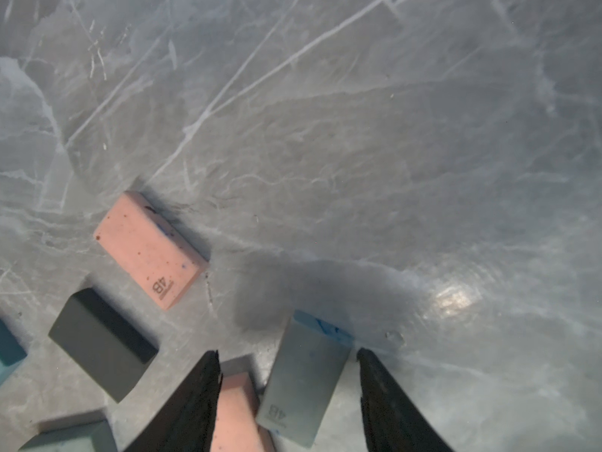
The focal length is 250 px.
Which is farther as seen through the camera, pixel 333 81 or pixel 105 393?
pixel 105 393

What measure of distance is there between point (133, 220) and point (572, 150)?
0.167 metres

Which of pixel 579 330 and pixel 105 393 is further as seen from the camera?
pixel 105 393

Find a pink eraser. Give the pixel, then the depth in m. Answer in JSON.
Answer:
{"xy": [237, 411], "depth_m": 0.106}

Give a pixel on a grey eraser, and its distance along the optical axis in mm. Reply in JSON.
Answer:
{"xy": [303, 383], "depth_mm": 102}

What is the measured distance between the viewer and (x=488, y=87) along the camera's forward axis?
0.094 m

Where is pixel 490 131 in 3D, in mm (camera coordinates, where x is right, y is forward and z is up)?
(69, 95, 32)

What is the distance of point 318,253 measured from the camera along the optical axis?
0.106 m

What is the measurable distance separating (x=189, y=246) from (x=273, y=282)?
40 mm

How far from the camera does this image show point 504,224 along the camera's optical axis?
97 millimetres

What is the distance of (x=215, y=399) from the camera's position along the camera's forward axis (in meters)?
0.091

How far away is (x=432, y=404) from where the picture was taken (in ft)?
0.349

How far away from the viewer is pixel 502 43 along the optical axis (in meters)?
0.092

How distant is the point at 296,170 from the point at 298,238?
1.04 inches

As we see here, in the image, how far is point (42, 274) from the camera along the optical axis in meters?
0.120

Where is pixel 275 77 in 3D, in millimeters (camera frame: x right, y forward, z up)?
(-10, 101, 56)

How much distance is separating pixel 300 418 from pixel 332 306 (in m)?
0.044

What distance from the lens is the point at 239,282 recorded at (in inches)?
4.35
